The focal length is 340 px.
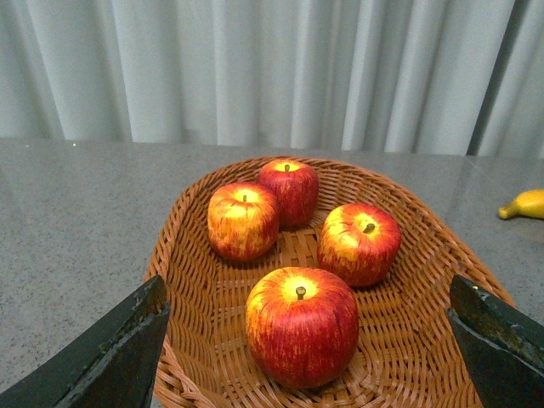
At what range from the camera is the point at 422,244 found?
0.298 metres

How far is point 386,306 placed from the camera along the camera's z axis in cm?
28.3

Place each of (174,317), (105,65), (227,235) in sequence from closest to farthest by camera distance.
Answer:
(174,317) < (227,235) < (105,65)

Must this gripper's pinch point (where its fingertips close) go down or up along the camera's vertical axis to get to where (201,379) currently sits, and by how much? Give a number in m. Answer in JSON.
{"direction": "down", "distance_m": 0.076}

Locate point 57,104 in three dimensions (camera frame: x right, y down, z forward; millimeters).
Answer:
(-403, -196, 631)

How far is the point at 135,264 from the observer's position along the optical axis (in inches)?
13.49

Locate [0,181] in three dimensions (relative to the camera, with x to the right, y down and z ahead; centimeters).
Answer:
(-40.7, -4.1, 50.3)

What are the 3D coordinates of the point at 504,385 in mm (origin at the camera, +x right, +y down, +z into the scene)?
(53, 40, 76)

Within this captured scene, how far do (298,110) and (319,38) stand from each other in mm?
123

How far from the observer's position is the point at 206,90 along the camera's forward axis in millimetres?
641

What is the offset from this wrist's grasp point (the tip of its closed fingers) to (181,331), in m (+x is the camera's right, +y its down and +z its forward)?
(-0.067, 0.058, 0.116)

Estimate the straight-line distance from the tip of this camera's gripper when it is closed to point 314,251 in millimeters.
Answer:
249

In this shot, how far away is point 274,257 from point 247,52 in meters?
0.407

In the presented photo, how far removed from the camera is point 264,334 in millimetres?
196

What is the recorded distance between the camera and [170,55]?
1.987 ft

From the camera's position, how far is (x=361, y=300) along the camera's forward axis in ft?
0.947

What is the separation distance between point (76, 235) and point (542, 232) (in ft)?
1.831

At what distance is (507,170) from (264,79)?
0.461m

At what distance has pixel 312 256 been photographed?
1.117 ft

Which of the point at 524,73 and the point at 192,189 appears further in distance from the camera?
the point at 524,73

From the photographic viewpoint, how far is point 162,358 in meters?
0.178

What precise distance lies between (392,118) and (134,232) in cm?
50.0

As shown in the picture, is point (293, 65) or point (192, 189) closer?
point (192, 189)

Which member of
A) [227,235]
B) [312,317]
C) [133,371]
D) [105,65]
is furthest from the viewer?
[105,65]

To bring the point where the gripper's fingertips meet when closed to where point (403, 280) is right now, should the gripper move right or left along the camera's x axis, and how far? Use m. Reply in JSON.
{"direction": "right", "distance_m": 0.107}

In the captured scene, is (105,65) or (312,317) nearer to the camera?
(312,317)

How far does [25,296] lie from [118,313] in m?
0.295
